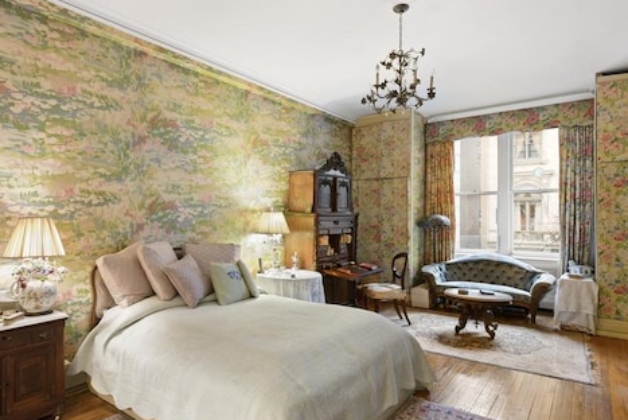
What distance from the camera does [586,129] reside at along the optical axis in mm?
5503

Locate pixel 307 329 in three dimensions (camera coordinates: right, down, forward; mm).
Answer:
(-51, 816, 2591)

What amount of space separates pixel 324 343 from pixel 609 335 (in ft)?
13.7

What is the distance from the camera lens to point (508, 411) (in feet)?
9.34

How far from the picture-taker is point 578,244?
5515 millimetres

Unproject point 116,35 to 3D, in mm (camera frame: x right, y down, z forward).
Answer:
(-1722, -1504, 3340)

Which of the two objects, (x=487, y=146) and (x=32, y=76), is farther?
(x=487, y=146)

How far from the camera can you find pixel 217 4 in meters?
3.11

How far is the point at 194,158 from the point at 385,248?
140 inches

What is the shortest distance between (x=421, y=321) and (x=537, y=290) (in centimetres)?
154

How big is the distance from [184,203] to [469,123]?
4.71m

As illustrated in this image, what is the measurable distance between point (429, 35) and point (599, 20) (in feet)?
4.64

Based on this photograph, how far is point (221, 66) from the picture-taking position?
13.8ft

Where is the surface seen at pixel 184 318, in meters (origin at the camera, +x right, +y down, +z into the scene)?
(-0.95, 0.80, 2.75)

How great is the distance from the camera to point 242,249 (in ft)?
15.3

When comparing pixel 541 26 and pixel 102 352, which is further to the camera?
pixel 541 26

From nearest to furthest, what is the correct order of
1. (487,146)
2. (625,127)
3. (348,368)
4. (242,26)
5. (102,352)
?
(348,368)
(102,352)
(242,26)
(625,127)
(487,146)

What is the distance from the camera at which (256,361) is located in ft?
6.81

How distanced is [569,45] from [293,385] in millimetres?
4184

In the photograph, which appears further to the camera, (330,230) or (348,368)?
(330,230)

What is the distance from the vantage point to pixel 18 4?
282 centimetres

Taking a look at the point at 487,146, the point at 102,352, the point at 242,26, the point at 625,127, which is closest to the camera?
the point at 102,352

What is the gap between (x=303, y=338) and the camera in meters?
2.41
